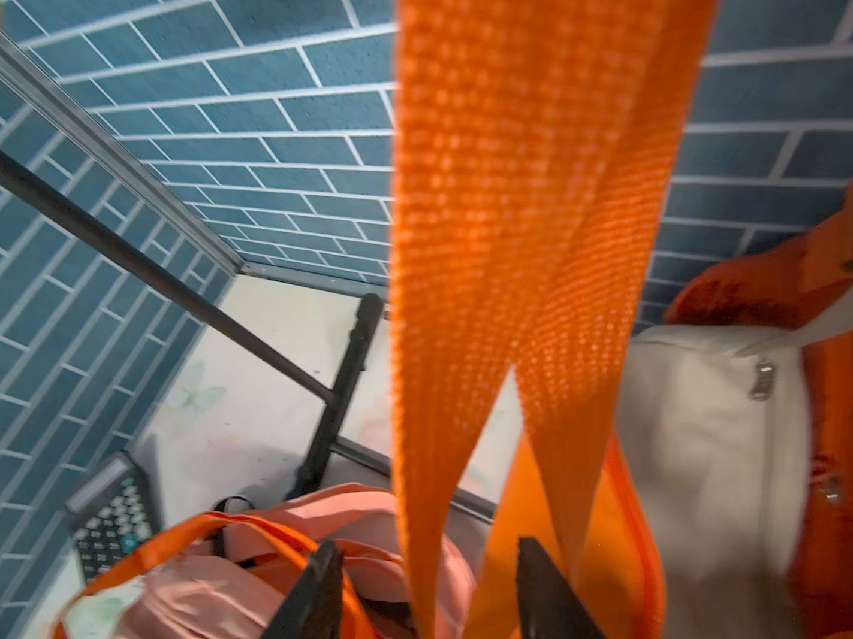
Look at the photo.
I need the offset from my fingertips to the pink bag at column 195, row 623 along my own left/right, up/down and forward/back axes.
1) left by 194 mm, down by 281 mm and forward by 140 mm 2) right by 194 mm, up by 281 mm and forward by 140 mm 3) right by 194 mm, down by 281 mm and forward by 140 mm 4) left by 194 mm, up by 281 mm and forward by 140 mm
=> 1
